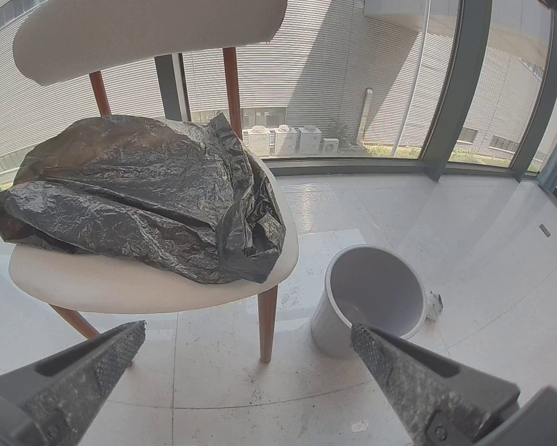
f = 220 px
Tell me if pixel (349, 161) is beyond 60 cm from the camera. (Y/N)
Y

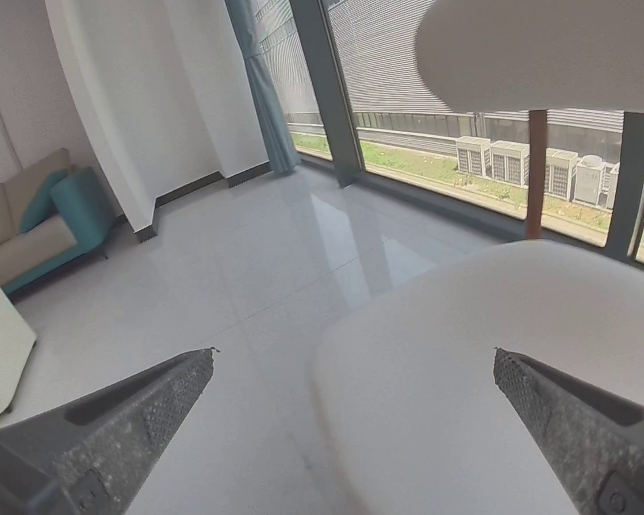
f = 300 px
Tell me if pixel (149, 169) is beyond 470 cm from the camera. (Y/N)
N

